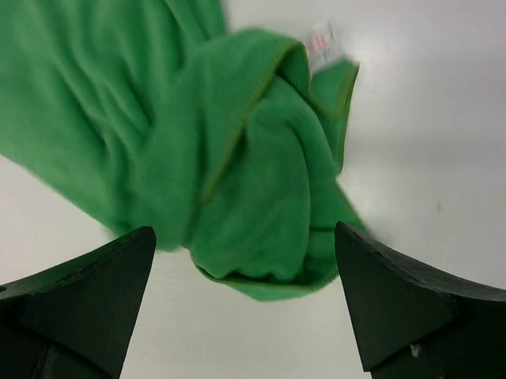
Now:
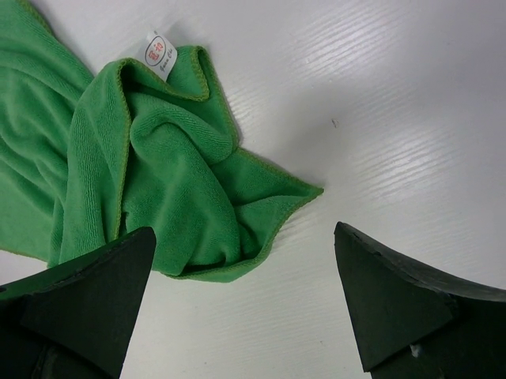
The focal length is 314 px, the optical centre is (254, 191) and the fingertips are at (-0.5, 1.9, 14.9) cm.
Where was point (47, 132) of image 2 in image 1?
[132, 61]
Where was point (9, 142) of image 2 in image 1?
[76, 49]
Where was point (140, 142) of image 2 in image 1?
[257, 127]
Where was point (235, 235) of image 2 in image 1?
[299, 260]
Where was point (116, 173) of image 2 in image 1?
[218, 149]
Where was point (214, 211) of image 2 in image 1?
[291, 230]
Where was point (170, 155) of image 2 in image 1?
[279, 157]
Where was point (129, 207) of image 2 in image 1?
[215, 195]
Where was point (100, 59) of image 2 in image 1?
[245, 14]
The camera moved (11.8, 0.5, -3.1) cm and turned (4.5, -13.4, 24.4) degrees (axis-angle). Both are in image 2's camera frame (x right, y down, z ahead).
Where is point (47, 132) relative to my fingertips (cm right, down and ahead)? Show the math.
In image 1: (132, 61)
Lens distortion: small
Corrected for the turn = (132, 61) rotated by (-4.5, 13.4, -24.4) degrees = (178, 138)
Disparity in x = 178 - 47 = 131 px
Pixels from centre = 178 - 254 = -76 px
Depth = (focal length × move right - pixels from centre × move ahead) / disparity = (314 × 11.8 - (-76) × (-3.1)) / 131 = (3705.2 - 235.6) / 131 = 3469.6 / 131 = 26.5 cm
Right of the camera ≈ -17.7 cm
Down from the camera ≈ -5.1 cm
Offset = (right, down, depth) - fingertips = (-17.7, -5.1, 26.5) - (-0.5, 1.9, 14.9) = (-17.2, -7.0, 11.6) cm
Between the fingers? no
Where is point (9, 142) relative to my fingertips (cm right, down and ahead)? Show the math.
In image 1: (76, 49)
Lens distortion: small
Corrected for the turn = (76, 49) rotated by (-4.5, 13.4, -24.4) degrees = (133, 151)
Disparity in x = 133 - 9 = 124 px
Pixels from centre = 133 - 254 = -121 px
Depth = (focal length × move right - pixels from centre × move ahead) / disparity = (314 × 11.8 - (-121) × (-3.1)) / 124 = (3705.2 - 375.1) / 124 = 3330.1 / 124 = 26.9 cm
Right of the camera ≈ -21.4 cm
Down from the camera ≈ -4.3 cm
Offset = (right, down, depth) - fingertips = (-21.4, -4.3, 26.9) - (-0.5, 1.9, 14.9) = (-20.9, -6.2, 12.0) cm
Between the fingers? no
